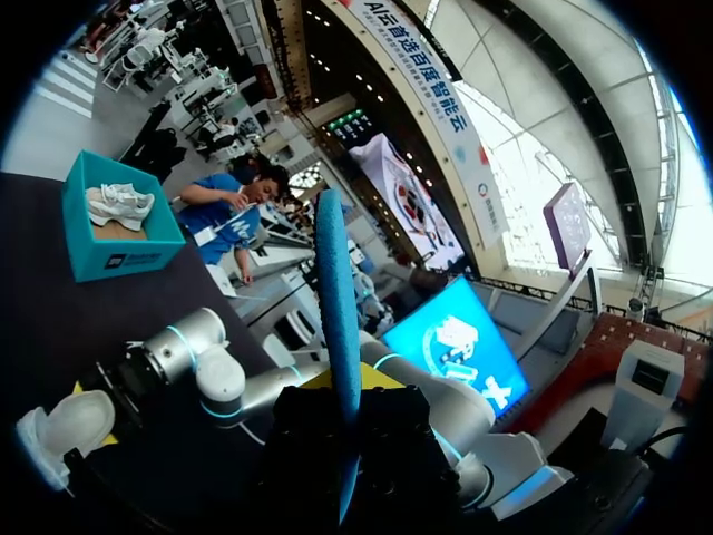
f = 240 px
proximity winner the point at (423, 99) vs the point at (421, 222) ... point at (423, 99)
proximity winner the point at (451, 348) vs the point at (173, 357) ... point at (173, 357)
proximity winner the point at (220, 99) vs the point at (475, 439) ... point at (475, 439)
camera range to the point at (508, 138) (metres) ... 4.1
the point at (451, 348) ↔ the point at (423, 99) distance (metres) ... 6.0
